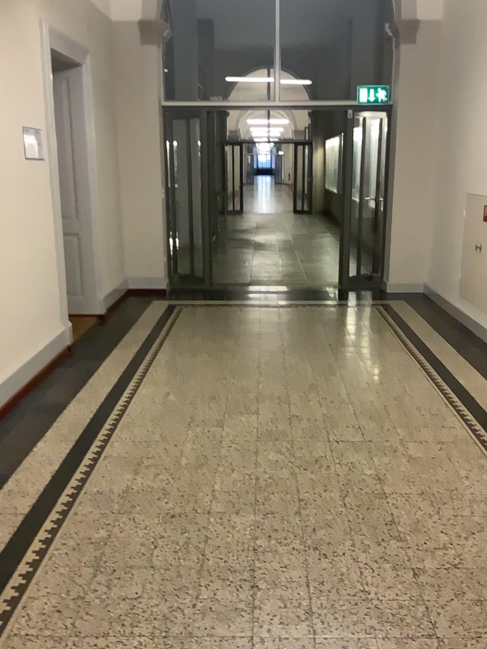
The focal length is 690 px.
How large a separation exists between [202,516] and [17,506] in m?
0.83

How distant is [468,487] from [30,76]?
3.90m

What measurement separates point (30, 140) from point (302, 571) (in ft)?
11.6

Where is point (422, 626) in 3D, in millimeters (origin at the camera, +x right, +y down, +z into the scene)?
(595, 1003, 2280)

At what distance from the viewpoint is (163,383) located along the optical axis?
473 cm

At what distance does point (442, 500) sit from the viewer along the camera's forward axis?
3117mm

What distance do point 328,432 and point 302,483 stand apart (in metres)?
0.65

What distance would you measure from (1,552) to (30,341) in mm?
2224

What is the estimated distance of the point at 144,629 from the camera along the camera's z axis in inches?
89.8

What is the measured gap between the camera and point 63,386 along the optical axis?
183 inches

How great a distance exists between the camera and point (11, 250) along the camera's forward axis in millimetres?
4384

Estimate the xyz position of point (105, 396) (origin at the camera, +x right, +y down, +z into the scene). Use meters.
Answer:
(-0.89, 0.47, 4.47)

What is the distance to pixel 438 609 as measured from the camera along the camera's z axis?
2.36 m

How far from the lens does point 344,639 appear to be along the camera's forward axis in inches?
87.6

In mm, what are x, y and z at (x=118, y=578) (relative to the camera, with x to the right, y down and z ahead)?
(-464, 939, 2563)

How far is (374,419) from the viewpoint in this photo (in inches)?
161

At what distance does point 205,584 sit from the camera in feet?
8.27
